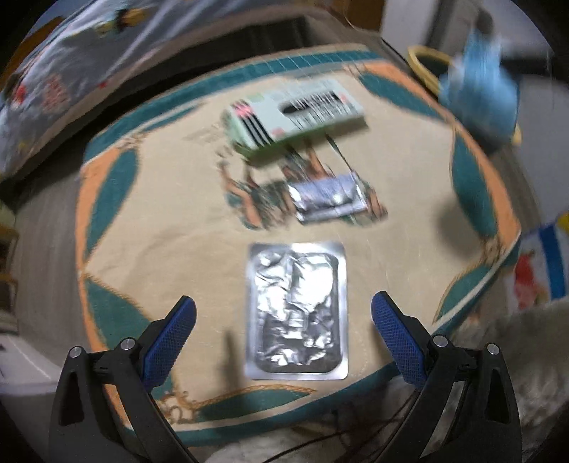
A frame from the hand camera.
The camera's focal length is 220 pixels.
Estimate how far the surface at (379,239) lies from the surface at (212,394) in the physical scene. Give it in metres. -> 0.175
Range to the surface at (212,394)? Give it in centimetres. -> 12.2
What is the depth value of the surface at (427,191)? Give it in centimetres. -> 17.4
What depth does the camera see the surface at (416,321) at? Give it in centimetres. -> 7.8
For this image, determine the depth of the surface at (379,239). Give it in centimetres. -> 16.0
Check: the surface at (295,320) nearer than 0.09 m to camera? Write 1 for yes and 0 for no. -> 0
